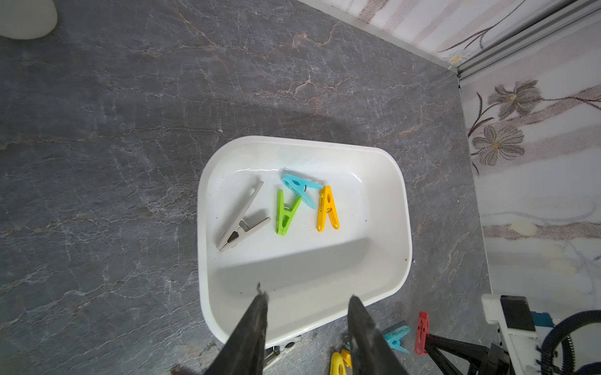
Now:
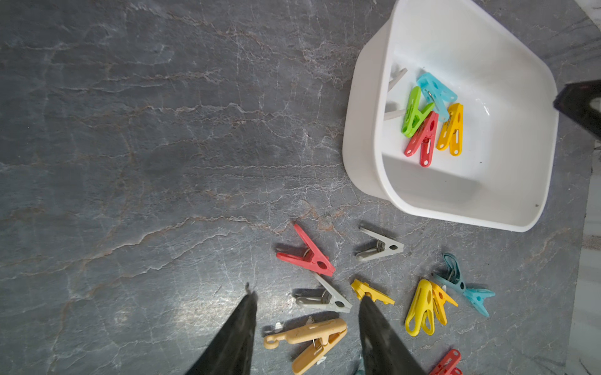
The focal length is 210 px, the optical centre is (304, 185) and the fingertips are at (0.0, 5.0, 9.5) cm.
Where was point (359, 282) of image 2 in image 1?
out of view
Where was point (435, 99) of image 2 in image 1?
[299, 193]
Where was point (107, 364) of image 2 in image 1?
out of view
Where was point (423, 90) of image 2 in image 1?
[289, 187]
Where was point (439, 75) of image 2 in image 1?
[302, 168]
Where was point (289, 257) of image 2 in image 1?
out of view
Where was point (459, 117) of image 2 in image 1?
[329, 198]
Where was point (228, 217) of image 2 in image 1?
out of view
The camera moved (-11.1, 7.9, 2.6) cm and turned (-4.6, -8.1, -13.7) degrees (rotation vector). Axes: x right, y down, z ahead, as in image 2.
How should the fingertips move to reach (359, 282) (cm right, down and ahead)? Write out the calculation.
In image 1: out of view, so can't triangulate
Estimated depth ≈ 20.6 cm
Right of the camera ≈ 5.3 cm
Down from the camera ≈ 8.9 cm
Offset = (right, down, depth) - fingertips = (5.3, 8.9, 20.6) - (0.0, 5.0, 9.5) = (5.3, 3.9, 11.1) cm
Between the fingers? no
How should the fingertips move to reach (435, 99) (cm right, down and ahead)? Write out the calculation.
In image 1: (299, 193)
Lens distortion: small
With the camera's turn undone = (299, 193) rotated by (4.6, 8.1, 13.7) degrees = (329, 178)
Disparity in x = 329 - 435 = -106 px
Pixels from centre = 329 - 304 = 25 px
Depth = (focal length × move right - pixels from centre × move ahead) / disparity = (210 × (-11.1) - 25 × 2.6) / (-106) = (-2331 - 65) / (-106) = -2396 / (-106) = 22.6 cm
Right of the camera ≈ 14.0 cm
Down from the camera ≈ -8.7 cm
Offset = (right, down, depth) - fingertips = (14.0, -8.7, 22.6) - (0.0, 5.0, 9.5) = (14.0, -13.7, 13.1) cm
Between the fingers? no
